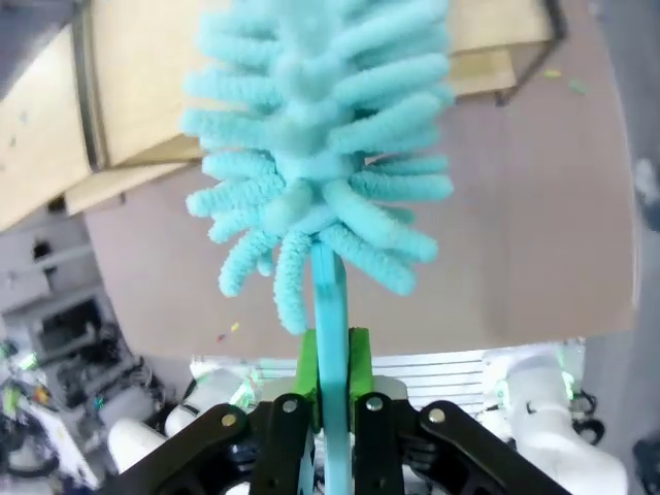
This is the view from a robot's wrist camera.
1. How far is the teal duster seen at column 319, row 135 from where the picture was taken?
9.4 cm
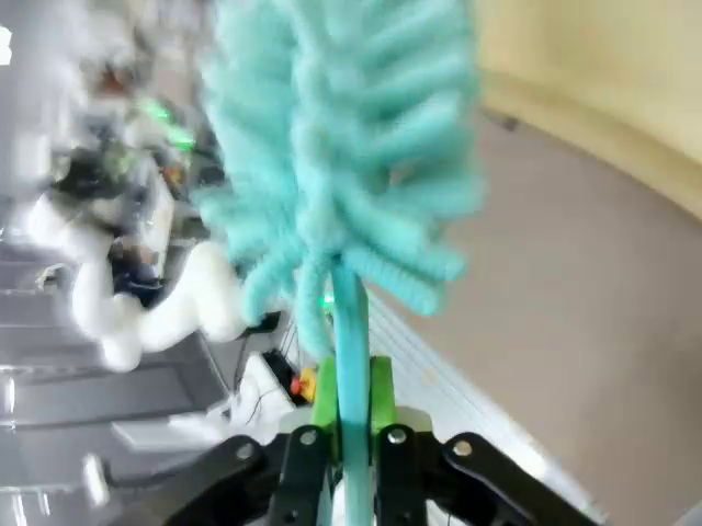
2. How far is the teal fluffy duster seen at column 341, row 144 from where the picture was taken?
8.9 cm
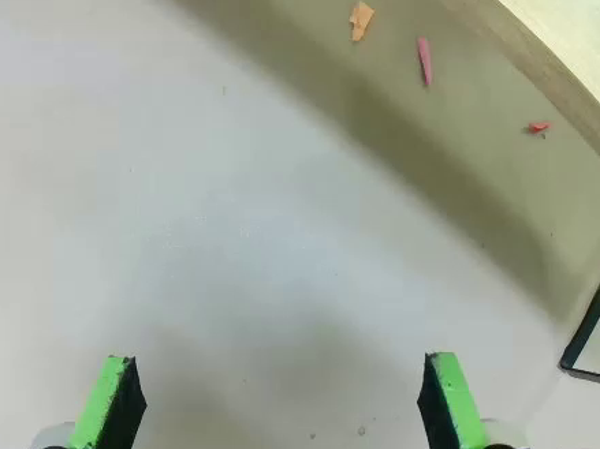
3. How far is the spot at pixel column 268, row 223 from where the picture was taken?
25.1 cm
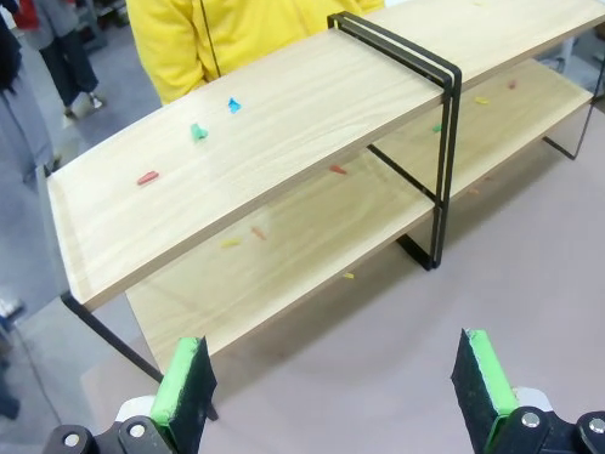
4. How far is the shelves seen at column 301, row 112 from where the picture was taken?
42.7 cm
